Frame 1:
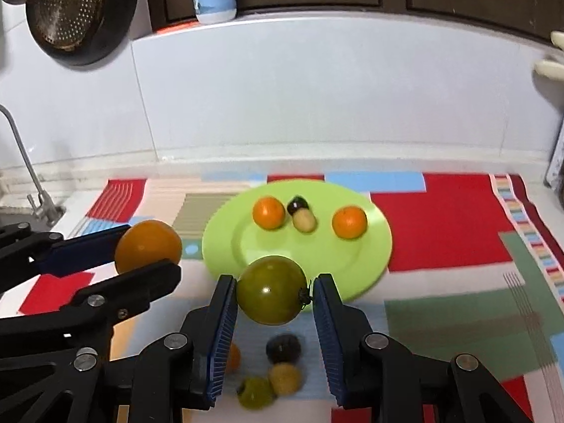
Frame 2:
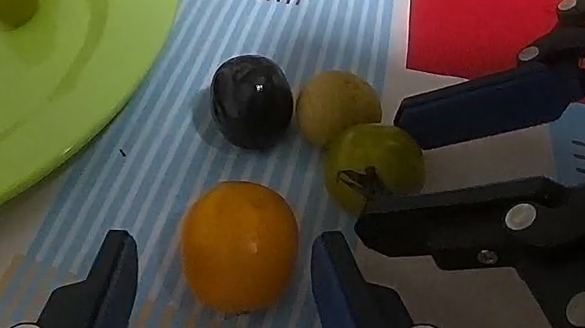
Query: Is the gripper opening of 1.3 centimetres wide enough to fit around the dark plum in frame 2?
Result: no
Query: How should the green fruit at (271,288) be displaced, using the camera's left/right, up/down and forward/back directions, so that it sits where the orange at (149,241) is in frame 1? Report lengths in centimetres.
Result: 6.1 centimetres left; 1.1 centimetres up; 3.7 centimetres forward
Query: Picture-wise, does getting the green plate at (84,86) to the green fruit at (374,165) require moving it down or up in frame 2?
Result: down
